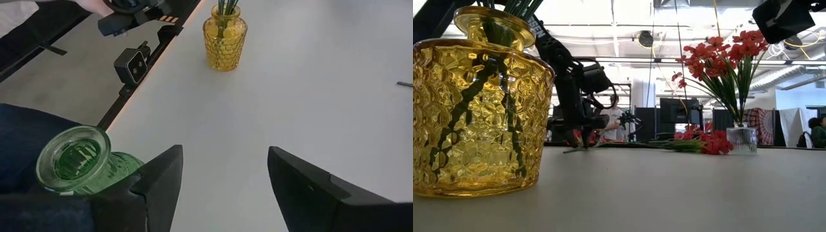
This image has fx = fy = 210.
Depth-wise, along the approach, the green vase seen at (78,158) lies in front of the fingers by 3.8 cm.
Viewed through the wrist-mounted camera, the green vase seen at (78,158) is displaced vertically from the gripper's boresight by 2.7 cm down.
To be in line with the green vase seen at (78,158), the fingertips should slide 10.7 cm left.
